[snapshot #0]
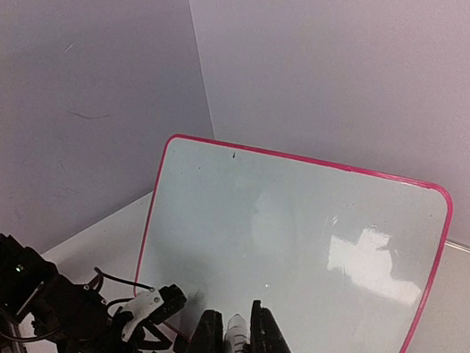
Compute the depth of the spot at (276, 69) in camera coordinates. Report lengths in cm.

70.0

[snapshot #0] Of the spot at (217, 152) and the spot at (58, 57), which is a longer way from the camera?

spot at (58, 57)

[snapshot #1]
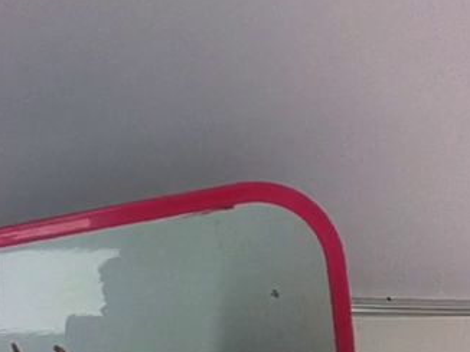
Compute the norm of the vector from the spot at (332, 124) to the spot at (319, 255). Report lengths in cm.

27.7

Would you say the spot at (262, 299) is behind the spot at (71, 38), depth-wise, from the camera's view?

no

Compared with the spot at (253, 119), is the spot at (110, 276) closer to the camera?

yes

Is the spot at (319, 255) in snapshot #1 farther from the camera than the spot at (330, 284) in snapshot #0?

no

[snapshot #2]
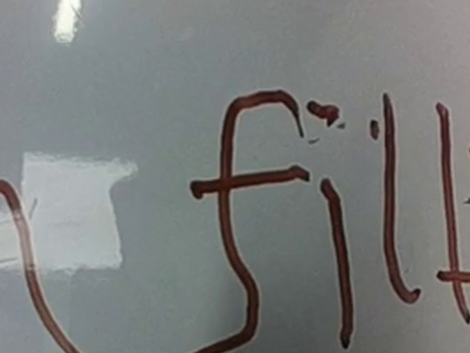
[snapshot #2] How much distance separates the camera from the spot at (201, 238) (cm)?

12.6

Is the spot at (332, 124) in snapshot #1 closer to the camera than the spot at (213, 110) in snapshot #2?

no

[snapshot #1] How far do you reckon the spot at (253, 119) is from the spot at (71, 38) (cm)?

16.3

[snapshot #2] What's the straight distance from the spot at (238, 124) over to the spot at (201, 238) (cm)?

2.5

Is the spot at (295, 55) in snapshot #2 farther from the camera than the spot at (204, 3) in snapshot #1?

no

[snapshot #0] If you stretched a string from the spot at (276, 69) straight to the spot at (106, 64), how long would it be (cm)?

42.9

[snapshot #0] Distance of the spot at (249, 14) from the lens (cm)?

67.6

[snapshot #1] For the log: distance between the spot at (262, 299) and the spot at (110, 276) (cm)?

4.3

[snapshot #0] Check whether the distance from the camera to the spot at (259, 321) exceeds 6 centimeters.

yes

